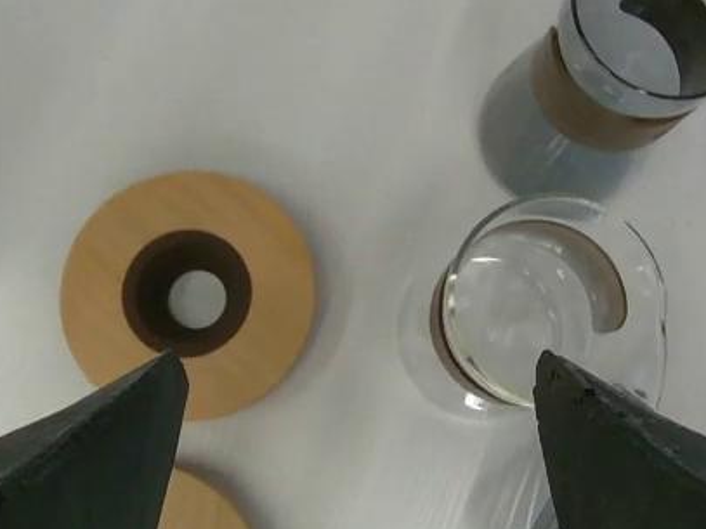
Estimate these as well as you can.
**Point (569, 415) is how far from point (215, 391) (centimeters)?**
22.2 cm.

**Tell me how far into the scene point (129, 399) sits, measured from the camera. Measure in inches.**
4.5 in.

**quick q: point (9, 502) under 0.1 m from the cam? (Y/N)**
Y.

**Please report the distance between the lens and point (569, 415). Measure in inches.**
4.8 in.

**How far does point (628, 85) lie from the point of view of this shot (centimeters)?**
24.4 cm.

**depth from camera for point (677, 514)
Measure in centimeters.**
8.0 cm.

